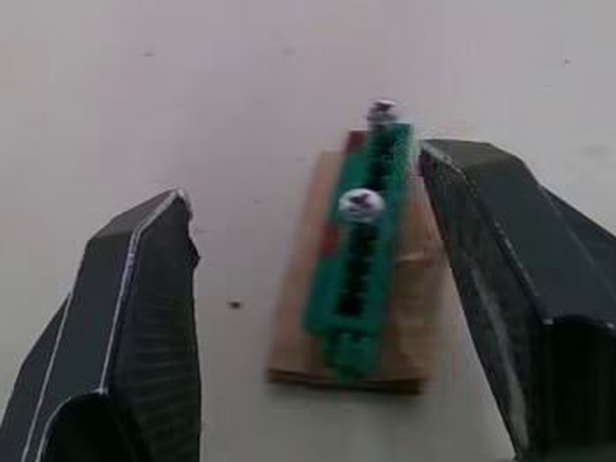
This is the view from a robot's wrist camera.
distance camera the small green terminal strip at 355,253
11.7 centimetres.
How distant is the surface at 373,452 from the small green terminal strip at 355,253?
3.1 centimetres.
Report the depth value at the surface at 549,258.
6.9 centimetres.
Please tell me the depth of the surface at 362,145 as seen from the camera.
13.6 centimetres.
